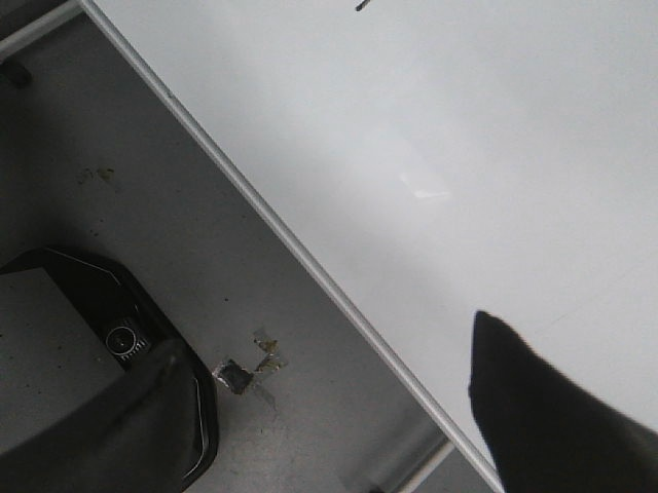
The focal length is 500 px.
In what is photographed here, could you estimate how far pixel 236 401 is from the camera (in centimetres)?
107.4

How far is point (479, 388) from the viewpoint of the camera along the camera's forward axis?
0.109m

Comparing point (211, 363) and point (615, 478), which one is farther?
point (211, 363)

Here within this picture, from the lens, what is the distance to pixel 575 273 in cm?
32.3

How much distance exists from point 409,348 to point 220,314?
2.416 feet

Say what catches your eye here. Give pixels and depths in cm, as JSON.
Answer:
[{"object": "tape scrap", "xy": [242, 375], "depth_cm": 108.3}]

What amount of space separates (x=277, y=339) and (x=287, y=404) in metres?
0.138

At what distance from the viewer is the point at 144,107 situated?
116.6 centimetres

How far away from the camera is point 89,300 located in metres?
0.937

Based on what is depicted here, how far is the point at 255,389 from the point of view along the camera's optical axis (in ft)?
3.563

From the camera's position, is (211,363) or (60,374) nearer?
(60,374)

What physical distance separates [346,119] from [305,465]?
0.908 metres

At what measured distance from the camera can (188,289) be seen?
3.619 ft

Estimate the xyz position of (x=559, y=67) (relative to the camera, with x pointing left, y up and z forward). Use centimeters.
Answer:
(-12.8, 9.2, 28.0)

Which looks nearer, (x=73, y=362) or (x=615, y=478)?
(x=615, y=478)

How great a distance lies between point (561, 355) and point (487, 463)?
143 mm

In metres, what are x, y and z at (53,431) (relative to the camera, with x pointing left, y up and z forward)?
(0.041, -0.030, 0.077)

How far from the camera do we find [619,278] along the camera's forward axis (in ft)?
1.011
